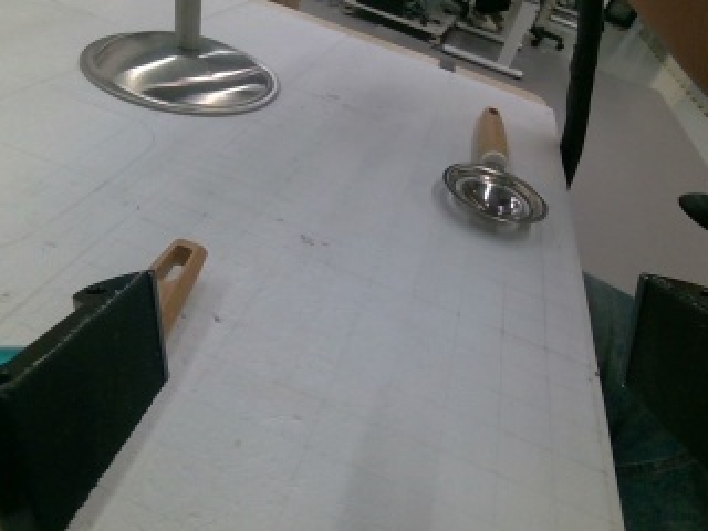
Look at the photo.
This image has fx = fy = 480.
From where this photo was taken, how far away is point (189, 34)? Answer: approximately 36.0 cm
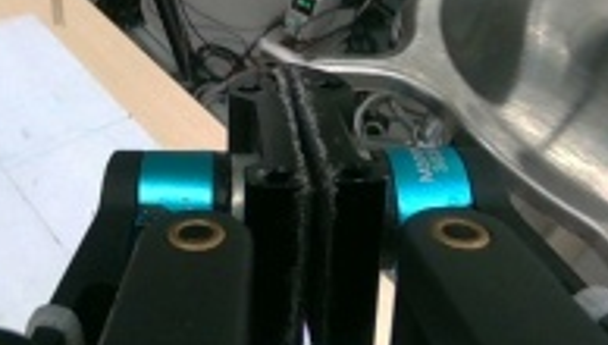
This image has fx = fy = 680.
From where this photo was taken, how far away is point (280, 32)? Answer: approximately 192.4 cm
